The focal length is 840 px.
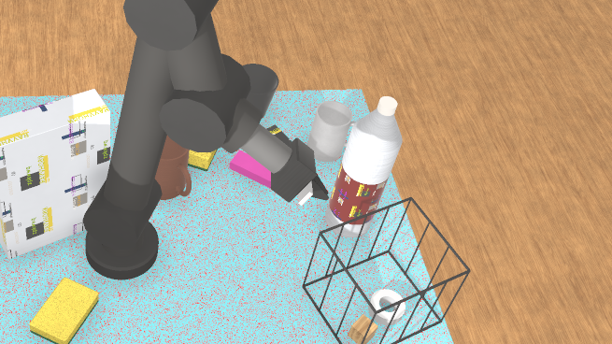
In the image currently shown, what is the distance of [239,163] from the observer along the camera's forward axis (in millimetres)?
1612

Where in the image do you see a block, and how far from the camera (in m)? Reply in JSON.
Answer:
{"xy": [361, 329], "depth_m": 1.400}

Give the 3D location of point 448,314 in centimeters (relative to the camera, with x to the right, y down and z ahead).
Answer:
(43.0, 43.2, 255.9)

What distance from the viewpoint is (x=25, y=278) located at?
138.5 centimetres

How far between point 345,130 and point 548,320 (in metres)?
1.311

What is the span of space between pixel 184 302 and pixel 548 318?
61.34 inches

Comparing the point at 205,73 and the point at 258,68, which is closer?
the point at 205,73

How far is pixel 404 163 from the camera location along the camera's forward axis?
294.8 centimetres

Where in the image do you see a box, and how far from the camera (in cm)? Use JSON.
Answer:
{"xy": [46, 169], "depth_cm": 129.5}

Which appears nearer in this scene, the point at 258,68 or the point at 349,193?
the point at 349,193

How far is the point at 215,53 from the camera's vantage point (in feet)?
3.490

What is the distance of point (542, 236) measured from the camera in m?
2.836

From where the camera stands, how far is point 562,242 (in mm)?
2835

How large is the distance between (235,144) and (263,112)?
23.40 inches

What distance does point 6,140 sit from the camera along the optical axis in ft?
3.969

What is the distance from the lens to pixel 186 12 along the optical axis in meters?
0.973

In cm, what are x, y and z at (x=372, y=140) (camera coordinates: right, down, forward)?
(11.0, -5.2, 138.6)

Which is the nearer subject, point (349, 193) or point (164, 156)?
point (349, 193)

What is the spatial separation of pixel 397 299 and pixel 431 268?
47.99 inches

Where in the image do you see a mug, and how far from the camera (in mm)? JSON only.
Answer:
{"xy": [327, 135], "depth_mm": 1624}
